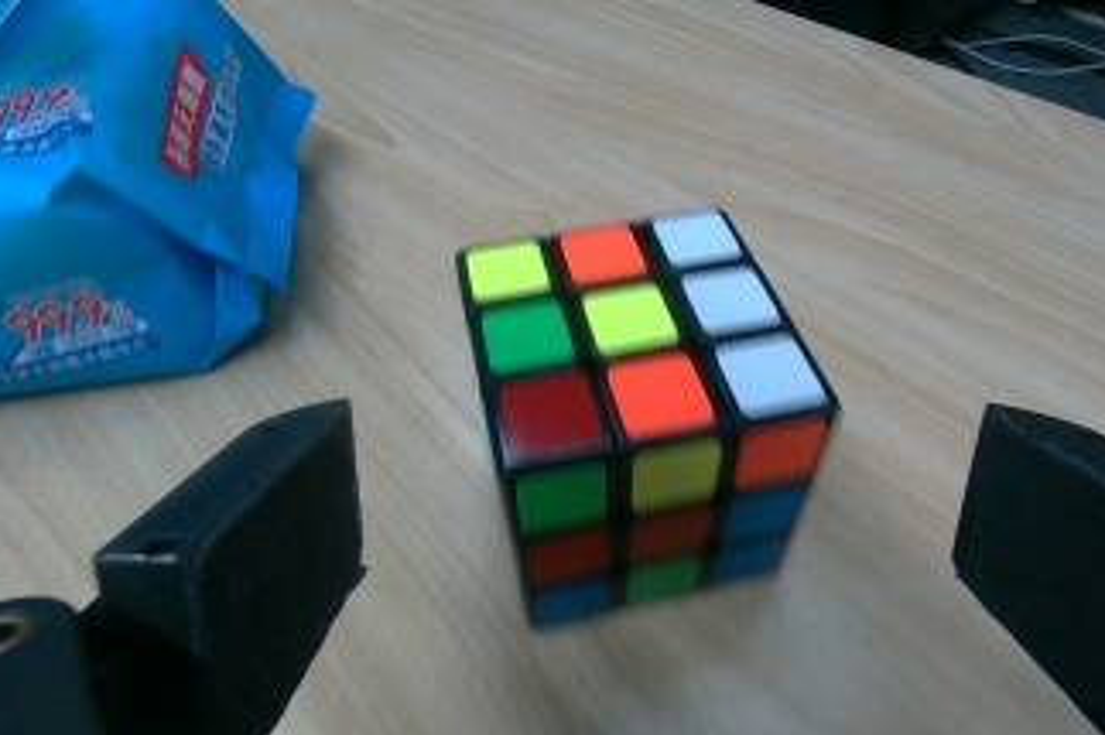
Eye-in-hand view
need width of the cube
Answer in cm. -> 5.4
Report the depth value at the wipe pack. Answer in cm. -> 15.6
